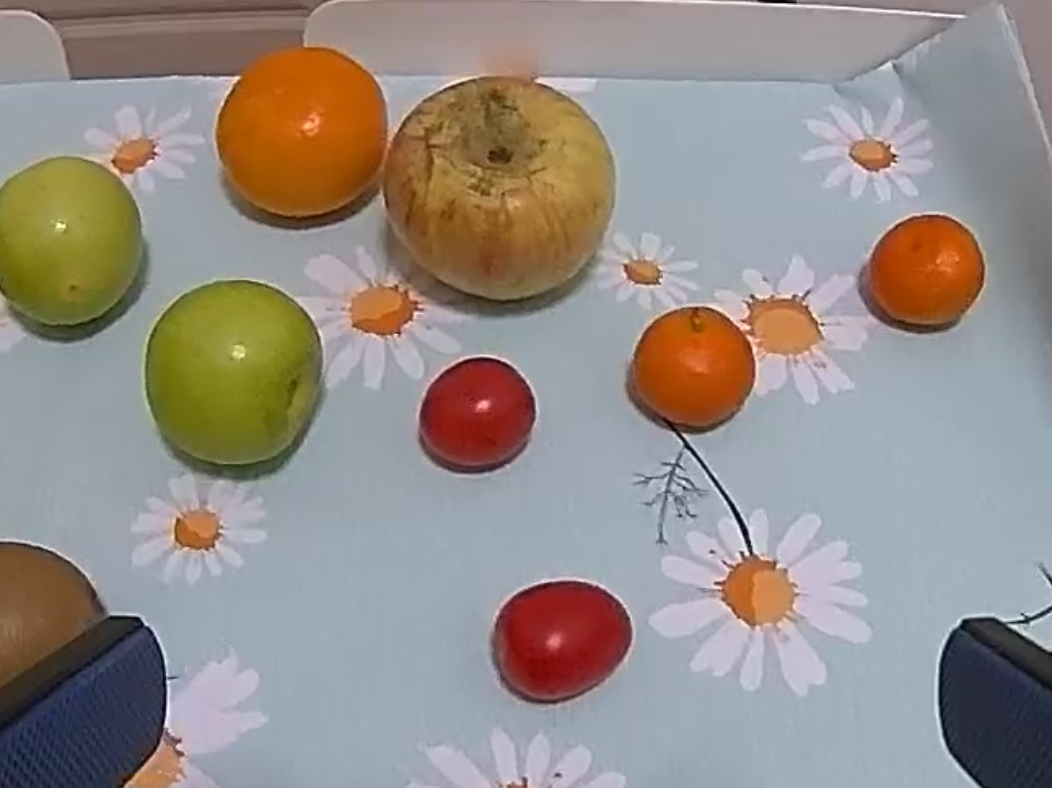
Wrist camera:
Would the large yellowish apple at (x=494, y=175) take up more room on the table than the small red tomato at (x=476, y=417)?
Options: no | yes
Answer:
yes
For a close-range photo scan at the same distance, which of the small red tomato at (x=476, y=417) or the large yellowish apple at (x=494, y=175) would take fewer shots to cover completely?
Options: the small red tomato | the large yellowish apple
Answer:
the small red tomato
